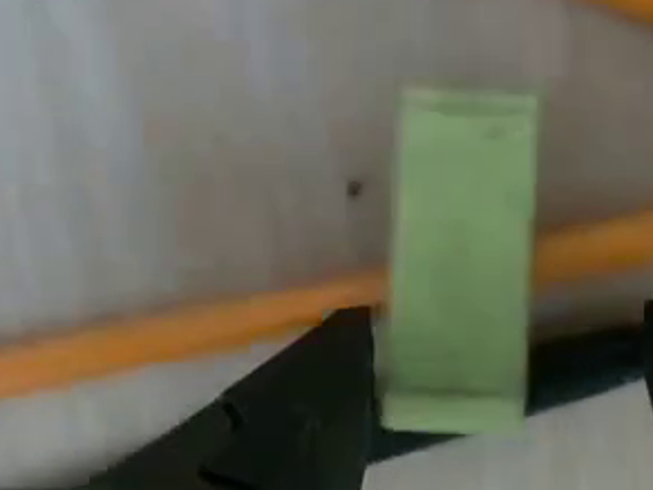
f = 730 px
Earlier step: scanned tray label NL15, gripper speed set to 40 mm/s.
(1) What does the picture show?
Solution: A light green rectangular block is beside a black gripper finger, with a long orange strip running behind it over a greyish surface.
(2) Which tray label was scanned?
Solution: The scanned tray label was NL15.
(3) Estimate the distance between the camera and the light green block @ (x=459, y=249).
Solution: The camera is 10.2 cm from the light green block @ (x=459, y=249).
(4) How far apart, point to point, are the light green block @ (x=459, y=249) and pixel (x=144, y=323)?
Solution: roughly 5.2 cm
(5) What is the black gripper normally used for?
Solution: Grasping and holding objects
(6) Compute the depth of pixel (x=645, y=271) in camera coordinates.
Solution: Maybe 11.4 cm.
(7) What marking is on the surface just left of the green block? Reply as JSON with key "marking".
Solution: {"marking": "small dark spot"}
